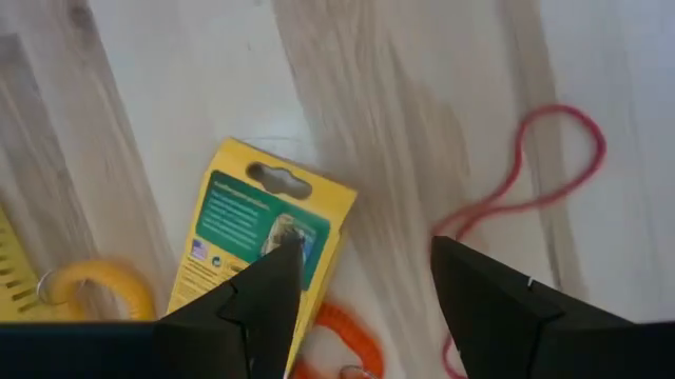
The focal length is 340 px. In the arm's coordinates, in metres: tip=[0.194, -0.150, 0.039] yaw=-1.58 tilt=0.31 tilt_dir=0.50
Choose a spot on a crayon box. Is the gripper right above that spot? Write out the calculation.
Crayon box: at (258, 241)
Where the gripper would land: (379, 225)
Gap right in the image: about -0.053 m
Gap up in the image: about -0.005 m
Image right, in the arm's axes = (cos(yaw), sin(yaw)) = (cos(-1.58), sin(-1.58)) = (-0.009, -1.000)
Image up, in the arm's axes = (-sin(yaw), cos(yaw)) = (1.000, -0.009)
Move = gap right * image right + gap up * image up = -0.053 * (-0.009, -1.000) + (-0.005) * (1.000, -0.009) = (-0.005, 0.053) m
Target = tip + move = (0.194, -0.150) + (-0.005, 0.053) = (0.189, -0.097) m
Distance to move = sqrt((-0.005)^2 + 0.053^2) = 0.053 m
Lined up (within 0.02 m)? 0.053 >= 0.02, so no
